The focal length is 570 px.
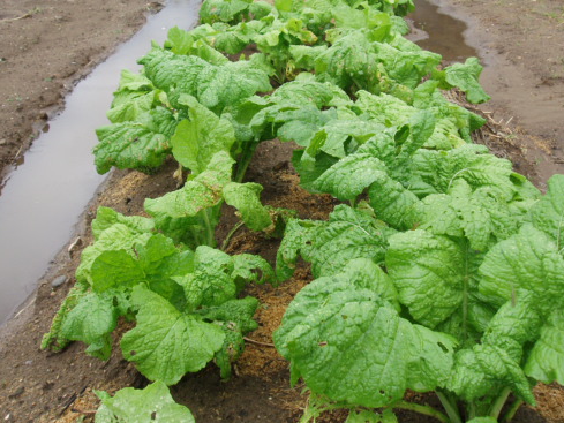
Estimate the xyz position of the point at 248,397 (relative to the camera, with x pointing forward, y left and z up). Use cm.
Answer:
(225, 13, -74)

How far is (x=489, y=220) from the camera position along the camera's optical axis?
189cm

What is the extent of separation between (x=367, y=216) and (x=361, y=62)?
5.20ft

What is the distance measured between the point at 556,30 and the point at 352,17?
186 inches

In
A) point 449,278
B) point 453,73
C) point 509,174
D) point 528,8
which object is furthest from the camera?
point 528,8

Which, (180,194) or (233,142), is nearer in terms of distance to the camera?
(180,194)

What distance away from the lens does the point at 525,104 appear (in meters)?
6.00

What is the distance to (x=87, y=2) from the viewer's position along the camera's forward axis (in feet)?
32.1

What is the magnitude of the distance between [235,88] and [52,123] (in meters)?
3.46

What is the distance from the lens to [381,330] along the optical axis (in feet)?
5.28

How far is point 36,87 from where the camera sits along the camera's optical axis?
20.8ft

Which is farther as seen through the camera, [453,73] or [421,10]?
[421,10]

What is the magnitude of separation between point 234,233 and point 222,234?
8 cm

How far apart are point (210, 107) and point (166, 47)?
136 cm

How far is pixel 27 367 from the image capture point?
2809mm

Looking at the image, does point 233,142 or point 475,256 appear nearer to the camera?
point 475,256

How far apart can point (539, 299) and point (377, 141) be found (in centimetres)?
89

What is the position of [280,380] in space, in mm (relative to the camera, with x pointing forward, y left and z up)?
(2294, 5, -689)

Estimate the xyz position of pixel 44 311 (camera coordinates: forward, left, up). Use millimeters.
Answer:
(3238, 1372, -579)

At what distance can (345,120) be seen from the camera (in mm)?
2764

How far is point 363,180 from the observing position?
2072 millimetres

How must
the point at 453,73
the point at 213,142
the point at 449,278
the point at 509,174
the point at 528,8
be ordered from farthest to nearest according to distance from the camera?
the point at 528,8, the point at 453,73, the point at 213,142, the point at 509,174, the point at 449,278

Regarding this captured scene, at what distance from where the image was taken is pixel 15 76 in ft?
21.7
